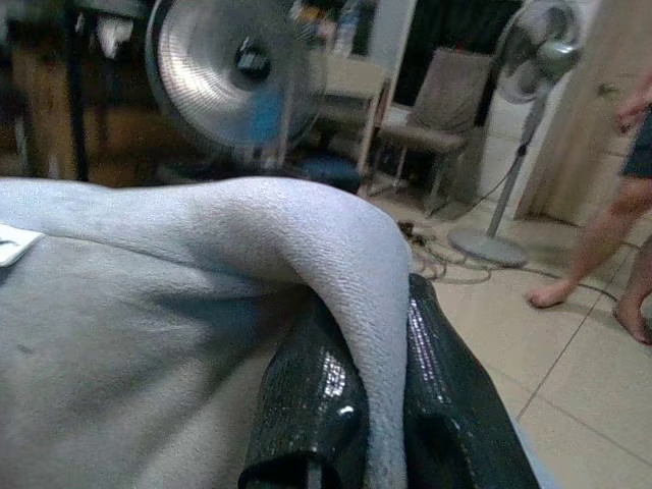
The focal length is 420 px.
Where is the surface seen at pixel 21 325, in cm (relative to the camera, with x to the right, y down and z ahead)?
(-7.3, 1.9, 9.8)

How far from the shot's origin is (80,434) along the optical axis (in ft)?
0.308

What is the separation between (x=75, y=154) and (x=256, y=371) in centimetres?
109.5

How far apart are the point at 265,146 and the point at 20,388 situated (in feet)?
3.276

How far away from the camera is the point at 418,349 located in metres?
0.064

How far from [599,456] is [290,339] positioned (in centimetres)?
109.5

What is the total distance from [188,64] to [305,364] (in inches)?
39.52

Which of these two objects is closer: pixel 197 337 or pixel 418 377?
pixel 418 377

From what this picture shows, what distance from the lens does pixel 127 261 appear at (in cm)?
9.7

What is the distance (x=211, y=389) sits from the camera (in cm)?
9.4

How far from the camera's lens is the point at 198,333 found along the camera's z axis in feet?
0.304

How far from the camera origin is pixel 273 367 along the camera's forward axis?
6.4 centimetres

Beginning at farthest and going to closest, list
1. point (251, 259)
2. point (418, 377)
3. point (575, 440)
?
point (575, 440) → point (251, 259) → point (418, 377)

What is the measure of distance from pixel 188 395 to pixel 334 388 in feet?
0.161

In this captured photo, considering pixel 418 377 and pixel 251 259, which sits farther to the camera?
pixel 251 259

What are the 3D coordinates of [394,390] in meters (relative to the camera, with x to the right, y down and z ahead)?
(0.009, 0.021, 0.061)

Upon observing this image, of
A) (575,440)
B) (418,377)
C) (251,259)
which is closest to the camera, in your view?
(418,377)

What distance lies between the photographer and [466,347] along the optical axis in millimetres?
69

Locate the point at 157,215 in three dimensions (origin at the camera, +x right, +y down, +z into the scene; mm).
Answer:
(-41, -7, 98)

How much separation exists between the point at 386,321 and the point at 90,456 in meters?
0.078

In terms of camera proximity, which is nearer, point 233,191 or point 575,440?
point 233,191

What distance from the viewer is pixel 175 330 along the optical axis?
3.63 inches

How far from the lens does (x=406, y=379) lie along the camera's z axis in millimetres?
62
